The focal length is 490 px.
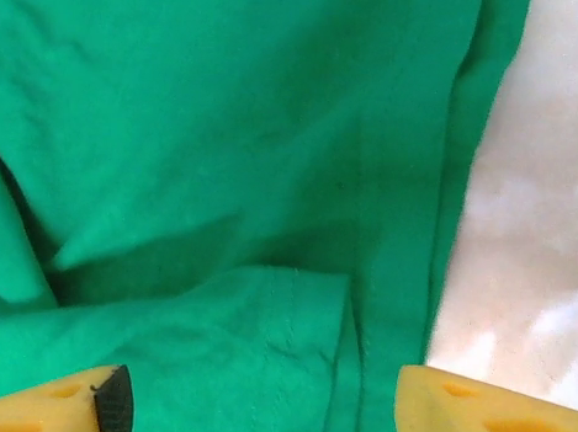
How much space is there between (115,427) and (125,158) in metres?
0.109

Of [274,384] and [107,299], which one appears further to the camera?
[107,299]

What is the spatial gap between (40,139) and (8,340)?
7.9cm

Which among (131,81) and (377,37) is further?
(131,81)

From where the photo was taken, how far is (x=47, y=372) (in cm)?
15.8

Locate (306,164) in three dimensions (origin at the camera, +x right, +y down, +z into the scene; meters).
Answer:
(0.005, -0.015, 0.144)

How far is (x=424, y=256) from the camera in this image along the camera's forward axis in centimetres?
12.8

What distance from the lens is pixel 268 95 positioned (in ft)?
0.494

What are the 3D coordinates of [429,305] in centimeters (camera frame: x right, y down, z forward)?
(3.6, 2.3, 12.9)

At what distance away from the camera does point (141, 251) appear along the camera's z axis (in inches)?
6.58

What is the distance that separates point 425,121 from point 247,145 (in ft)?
0.179

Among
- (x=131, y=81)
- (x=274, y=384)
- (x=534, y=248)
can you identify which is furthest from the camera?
(x=131, y=81)

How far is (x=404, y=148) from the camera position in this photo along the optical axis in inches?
5.22

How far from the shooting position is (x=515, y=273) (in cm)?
12.2

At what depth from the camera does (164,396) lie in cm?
15.3

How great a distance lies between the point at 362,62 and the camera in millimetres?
139

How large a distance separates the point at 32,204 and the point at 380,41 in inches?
5.73

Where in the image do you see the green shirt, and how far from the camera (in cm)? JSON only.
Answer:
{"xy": [211, 91], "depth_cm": 15.9}
